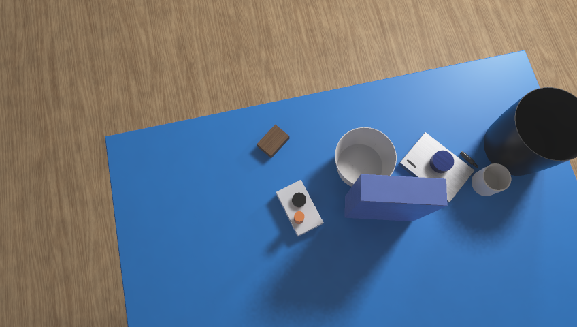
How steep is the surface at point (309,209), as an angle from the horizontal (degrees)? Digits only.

0

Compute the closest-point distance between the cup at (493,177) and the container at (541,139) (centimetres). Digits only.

1

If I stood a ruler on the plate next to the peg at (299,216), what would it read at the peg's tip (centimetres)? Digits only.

4

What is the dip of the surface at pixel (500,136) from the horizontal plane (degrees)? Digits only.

88

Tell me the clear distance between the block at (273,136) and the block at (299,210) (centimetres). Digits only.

7

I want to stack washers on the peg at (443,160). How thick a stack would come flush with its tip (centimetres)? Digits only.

2

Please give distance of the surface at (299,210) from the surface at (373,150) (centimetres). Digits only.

19

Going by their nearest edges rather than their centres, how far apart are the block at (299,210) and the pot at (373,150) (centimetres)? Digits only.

7

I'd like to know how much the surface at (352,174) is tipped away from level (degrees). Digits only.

0

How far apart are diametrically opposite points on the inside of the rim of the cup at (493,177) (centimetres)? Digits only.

5

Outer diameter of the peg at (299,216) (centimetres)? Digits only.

2

